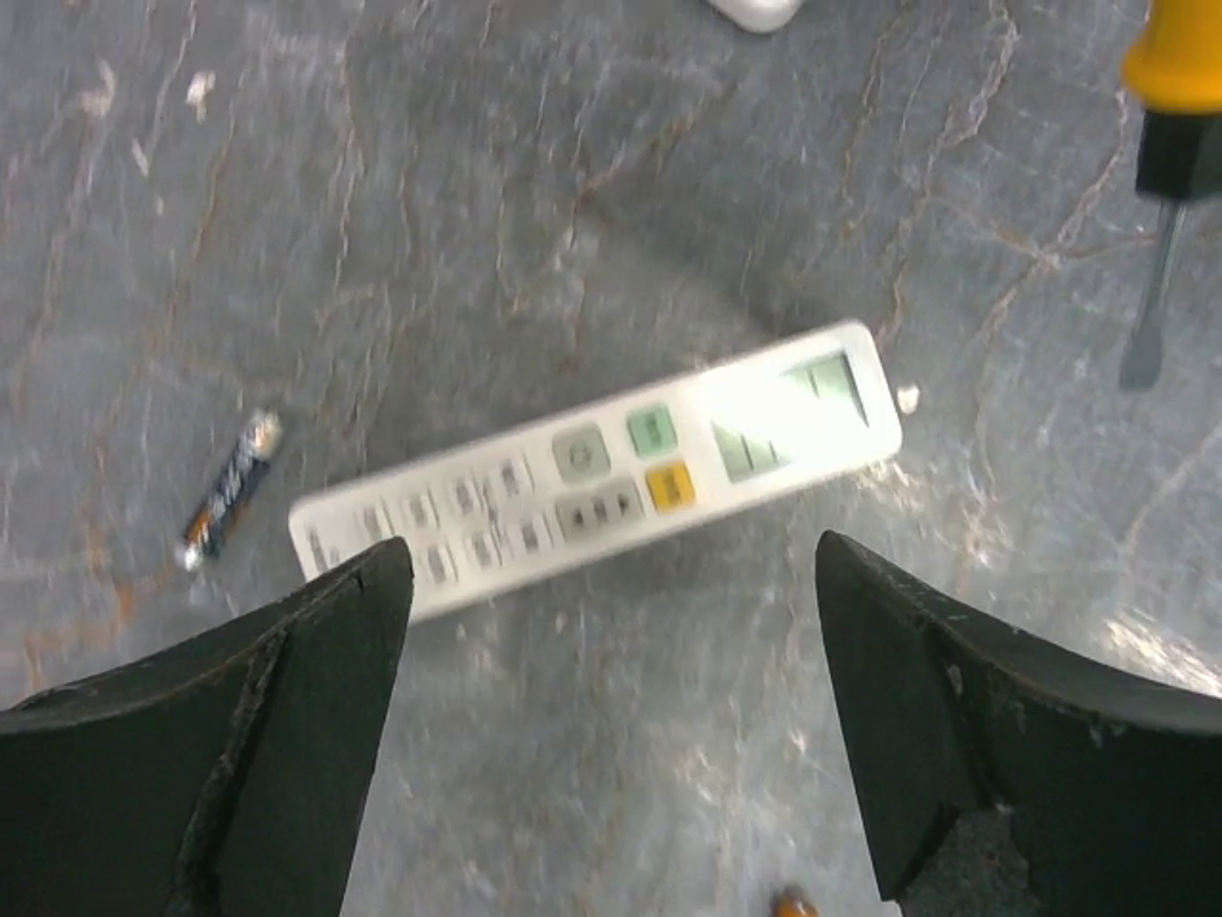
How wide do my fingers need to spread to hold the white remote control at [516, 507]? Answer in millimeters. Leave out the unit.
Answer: 35
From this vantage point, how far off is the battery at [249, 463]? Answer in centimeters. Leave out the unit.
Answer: 18.5
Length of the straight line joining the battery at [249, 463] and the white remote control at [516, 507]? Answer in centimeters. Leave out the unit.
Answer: 6.9
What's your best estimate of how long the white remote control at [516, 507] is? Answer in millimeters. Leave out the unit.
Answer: 146
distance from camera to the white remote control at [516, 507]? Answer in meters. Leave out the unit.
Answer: 0.178
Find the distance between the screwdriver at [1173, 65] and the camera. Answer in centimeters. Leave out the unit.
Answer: 8.8
